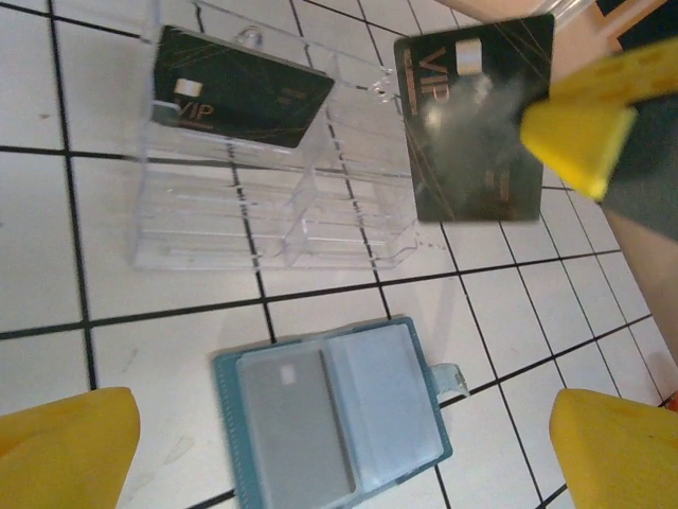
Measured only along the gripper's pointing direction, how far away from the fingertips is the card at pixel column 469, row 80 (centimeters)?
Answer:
roughly 9.8 centimeters
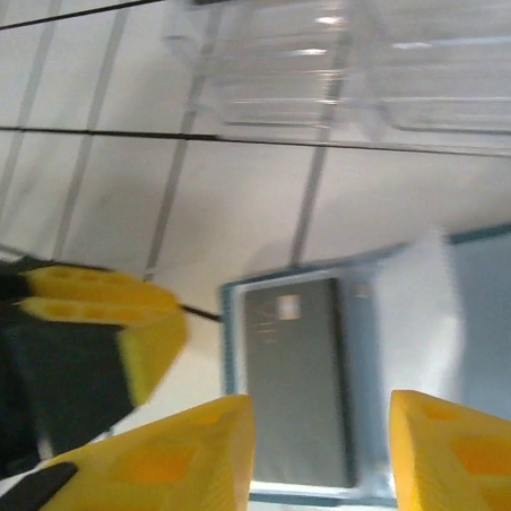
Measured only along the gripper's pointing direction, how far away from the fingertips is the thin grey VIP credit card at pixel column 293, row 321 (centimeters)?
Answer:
roughly 10.1 centimeters
